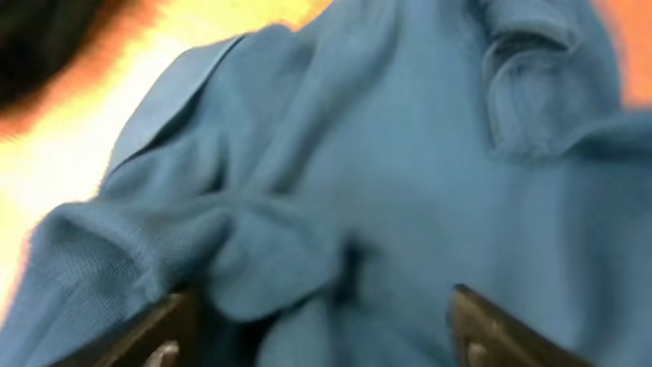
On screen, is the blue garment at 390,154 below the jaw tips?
No.
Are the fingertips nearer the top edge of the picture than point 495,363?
Yes.
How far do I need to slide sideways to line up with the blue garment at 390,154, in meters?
0.037 meters to the right.
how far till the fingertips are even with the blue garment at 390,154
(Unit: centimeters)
10.4 centimeters.
